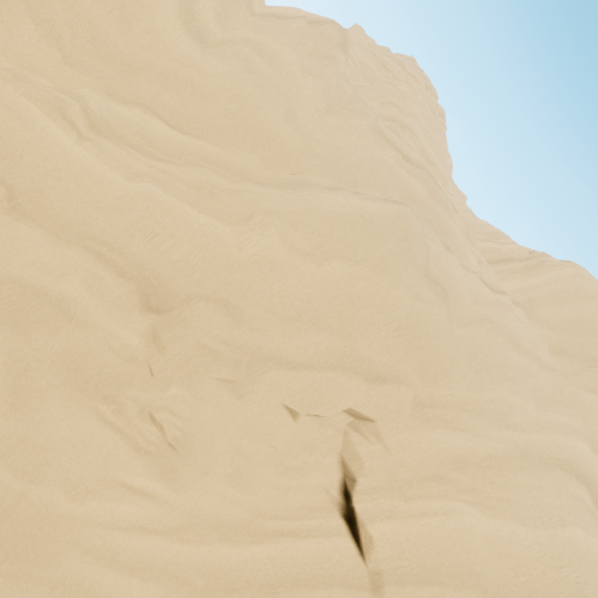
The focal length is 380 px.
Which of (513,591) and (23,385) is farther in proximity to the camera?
(513,591)

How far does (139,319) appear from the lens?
681 cm

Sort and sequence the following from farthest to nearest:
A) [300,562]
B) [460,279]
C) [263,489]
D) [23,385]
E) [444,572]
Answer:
[460,279]
[263,489]
[300,562]
[444,572]
[23,385]

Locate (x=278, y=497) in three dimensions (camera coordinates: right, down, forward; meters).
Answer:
(-0.44, 4.12, 8.03)

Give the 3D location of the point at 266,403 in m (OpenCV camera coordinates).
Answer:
(-0.66, 2.05, 7.60)

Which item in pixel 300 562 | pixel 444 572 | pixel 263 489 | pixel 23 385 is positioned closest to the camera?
pixel 23 385

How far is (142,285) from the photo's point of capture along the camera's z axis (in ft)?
21.8

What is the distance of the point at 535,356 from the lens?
28.8ft

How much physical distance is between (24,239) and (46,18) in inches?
168

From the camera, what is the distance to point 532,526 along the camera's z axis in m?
7.22

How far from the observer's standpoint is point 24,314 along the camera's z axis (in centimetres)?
589

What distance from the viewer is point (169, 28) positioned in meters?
7.69

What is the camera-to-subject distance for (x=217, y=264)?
7.02 metres

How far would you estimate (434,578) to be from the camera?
21.7 feet

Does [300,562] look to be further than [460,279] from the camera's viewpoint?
No

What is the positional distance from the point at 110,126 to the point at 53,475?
6076 mm

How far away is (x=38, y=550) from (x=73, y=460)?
157cm

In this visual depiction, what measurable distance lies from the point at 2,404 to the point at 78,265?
237 centimetres

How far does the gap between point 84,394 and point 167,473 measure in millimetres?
2172

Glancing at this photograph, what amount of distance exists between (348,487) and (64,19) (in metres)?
10.4

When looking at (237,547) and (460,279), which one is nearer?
(237,547)

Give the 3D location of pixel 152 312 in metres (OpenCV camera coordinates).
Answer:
(-2.67, 0.23, 6.87)

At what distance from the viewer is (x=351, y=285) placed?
7.34m
